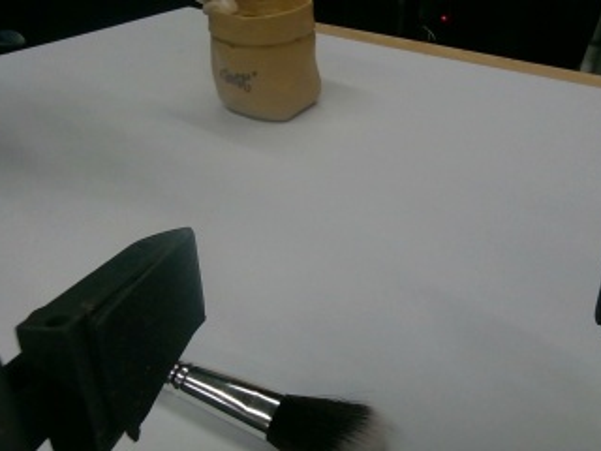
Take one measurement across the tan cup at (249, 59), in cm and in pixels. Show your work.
Real span: about 7.8 cm
Edge pixels: (212, 64), (314, 53)
Span in the image = sqrt((314 - 212)^2 + (64 - 53)^2) = 103 px
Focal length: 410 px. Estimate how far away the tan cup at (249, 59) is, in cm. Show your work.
Distance = focal length * real span / span in the image = 410 * 7.8 / 103 = 31.0 cm
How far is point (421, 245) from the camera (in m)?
0.21
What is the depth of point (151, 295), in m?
0.07
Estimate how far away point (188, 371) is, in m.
0.15
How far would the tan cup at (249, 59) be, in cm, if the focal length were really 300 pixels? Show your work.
Distance = focal length * real span / span in the image = 300 * 7.8 / 103 = 22.7 cm
